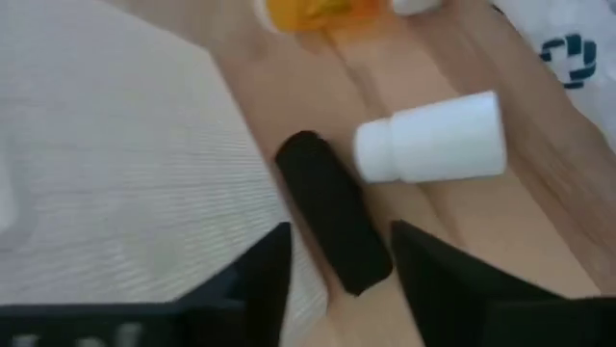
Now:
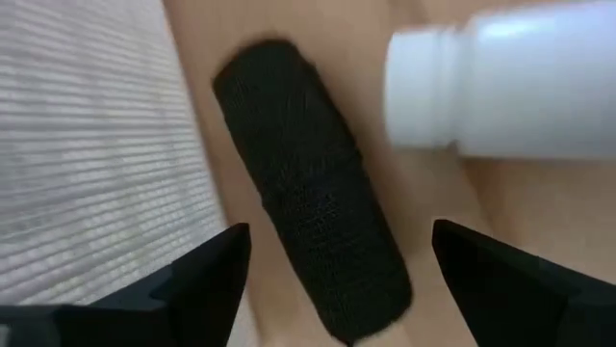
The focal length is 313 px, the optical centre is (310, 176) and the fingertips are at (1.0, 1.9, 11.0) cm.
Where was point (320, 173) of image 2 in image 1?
[335, 203]
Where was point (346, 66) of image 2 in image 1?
[345, 138]
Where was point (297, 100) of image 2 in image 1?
[316, 163]
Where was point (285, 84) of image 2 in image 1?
[309, 155]
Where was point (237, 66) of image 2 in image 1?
[287, 148]
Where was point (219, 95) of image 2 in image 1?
[280, 166]
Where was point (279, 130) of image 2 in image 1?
[309, 182]
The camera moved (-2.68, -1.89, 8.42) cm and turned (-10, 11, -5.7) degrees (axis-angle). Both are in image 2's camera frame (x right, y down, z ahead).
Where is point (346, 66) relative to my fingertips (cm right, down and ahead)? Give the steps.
In image 1: (345, 138)
Lens distortion: small
Corrected for the turn = (345, 138) rotated by (10, -11, 5.7) degrees = (291, 82)
Shift in x = 291 − 346 = -55 px
Pixels from centre = 291 − 310 = -19 px
Depth = (focal length × move right − pixels from centre × move ahead) ÷ shift = (313 × (-2.68) − (-19) × 8.42) ÷ (-55) = (-838.84 − (-159.98)) ÷ (-55) = -678.86 ÷ (-55) = 12.3 cm
Right of the camera = (x − centre x) × depth ÷ focal length = (346 − 310) × 12.3 ÷ 313 = 1.4 cm
Down from the camera = (y − centre y) × depth ÷ focal length = (66 − 176) × 12.3 ÷ 313 = -4.3 cm
From the fingertips = (right, down, depth) − fingertips = (1.4, -4.3, 12.3) − (1.0, 1.9, 11.0) = (0.4, -6.2, 1.3) cm
Between the fingers? no
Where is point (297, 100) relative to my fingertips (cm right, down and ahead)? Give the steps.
In image 1: (316, 163)
Lens distortion: small
Corrected for the turn = (316, 163) rotated by (10, -11, 5.7) degrees = (259, 104)
Shift in x = 259 − 297 = -38 px
Pixels from centre = 259 − 310 = -51 px
Depth = (focal length × move right − pixels from centre × move ahead) ÷ shift = (313 × (-2.68) − (-51) × 8.42) ÷ (-38) = (-838.84 − (-429.42)) ÷ (-38) = -409.42 ÷ (-38) = 10.8 cm
Right of the camera = (x − centre x) × depth ÷ focal length = (297 − 310) × 10.8 ÷ 313 = -0.4 cm
Down from the camera = (y − centre y) × depth ÷ focal length = (100 − 176) × 10.8 ÷ 313 = -2.6 cm
From the fingertips = (right, down, depth) − fingertips = (-0.4, -2.6, 10.8) − (1.0, 1.9, 11.0) = (-1.4, -4.5, -0.2) cm
Between the fingers? no
